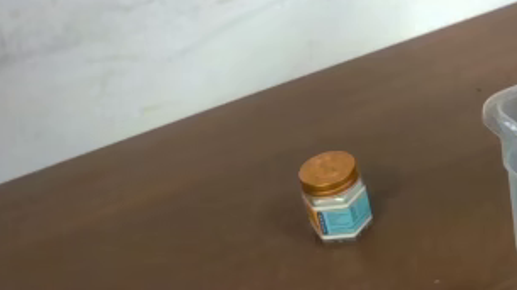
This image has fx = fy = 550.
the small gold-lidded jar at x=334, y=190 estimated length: 0.060 metres
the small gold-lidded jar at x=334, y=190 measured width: 0.041 metres
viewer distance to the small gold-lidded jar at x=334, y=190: 0.360 metres
